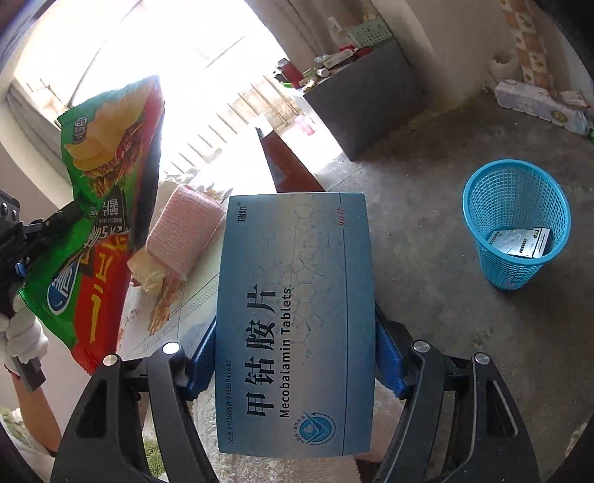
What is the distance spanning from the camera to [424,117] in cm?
90.1

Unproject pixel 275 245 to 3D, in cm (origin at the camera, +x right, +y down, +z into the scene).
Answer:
(-0.9, -0.1, 10.4)

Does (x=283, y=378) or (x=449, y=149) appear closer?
(x=283, y=378)

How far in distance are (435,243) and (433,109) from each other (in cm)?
84.0

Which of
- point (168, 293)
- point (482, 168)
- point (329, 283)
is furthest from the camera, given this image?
point (482, 168)

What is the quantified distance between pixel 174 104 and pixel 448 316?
263.2 cm

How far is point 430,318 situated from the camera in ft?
1.619

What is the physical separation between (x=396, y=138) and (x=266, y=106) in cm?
158.6

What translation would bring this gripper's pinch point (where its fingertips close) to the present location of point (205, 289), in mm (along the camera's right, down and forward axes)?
(-99, 11, 102)

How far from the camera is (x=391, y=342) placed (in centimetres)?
8.1

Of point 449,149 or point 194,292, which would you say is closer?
point 194,292

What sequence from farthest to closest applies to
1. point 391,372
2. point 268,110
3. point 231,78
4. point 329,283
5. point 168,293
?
point 268,110 > point 231,78 > point 168,293 > point 329,283 > point 391,372

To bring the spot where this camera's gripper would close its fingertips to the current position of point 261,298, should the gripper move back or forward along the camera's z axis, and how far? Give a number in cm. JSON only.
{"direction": "back", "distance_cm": 3.3}

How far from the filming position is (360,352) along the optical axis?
8.8 cm

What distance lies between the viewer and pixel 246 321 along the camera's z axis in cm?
9.3

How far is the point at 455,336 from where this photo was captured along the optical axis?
1.391 feet

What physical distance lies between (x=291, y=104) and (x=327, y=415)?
2479 mm

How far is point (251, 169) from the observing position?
1.208ft

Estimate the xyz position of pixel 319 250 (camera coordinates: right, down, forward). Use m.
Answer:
(0.011, 0.002, 0.103)

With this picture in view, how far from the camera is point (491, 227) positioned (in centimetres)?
44.8

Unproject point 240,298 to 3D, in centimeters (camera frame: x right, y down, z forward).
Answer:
(-2.4, 2.3, 9.6)

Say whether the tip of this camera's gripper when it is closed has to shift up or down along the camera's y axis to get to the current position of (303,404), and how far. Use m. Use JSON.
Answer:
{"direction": "down", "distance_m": 0.030}

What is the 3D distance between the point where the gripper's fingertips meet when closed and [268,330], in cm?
4.0

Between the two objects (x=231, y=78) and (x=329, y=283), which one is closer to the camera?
(x=329, y=283)

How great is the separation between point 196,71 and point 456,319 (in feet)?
8.624

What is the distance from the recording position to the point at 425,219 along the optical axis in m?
0.651

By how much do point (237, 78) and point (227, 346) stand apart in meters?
2.398
